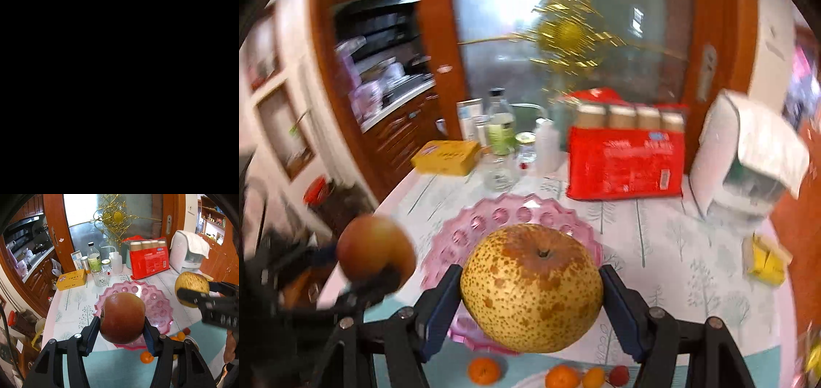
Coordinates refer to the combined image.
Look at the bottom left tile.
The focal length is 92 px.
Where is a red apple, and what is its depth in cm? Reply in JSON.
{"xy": [122, 318], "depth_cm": 8.3}
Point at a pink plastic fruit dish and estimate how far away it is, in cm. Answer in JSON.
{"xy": [158, 304], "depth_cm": 34.0}
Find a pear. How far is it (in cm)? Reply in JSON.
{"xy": [192, 288], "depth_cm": 9.5}
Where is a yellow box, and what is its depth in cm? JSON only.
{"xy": [71, 281], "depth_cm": 46.1}
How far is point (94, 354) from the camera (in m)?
0.266
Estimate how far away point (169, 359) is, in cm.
4.3
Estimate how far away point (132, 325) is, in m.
0.086
